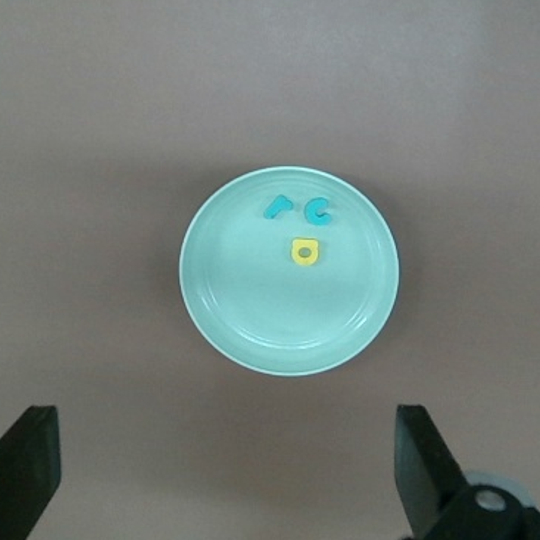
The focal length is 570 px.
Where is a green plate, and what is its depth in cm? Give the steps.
Location: (287, 262)
Edges: (180, 270), (398, 270)
Span in the image = 398 - 180 = 218 px
Actual span ≈ 19.7 cm
Depth = focal length × actual span / span in the image = 570 × 19.7 / 218 = 51.5 cm
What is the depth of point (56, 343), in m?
0.572
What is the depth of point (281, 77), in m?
0.509
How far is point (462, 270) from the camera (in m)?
0.532
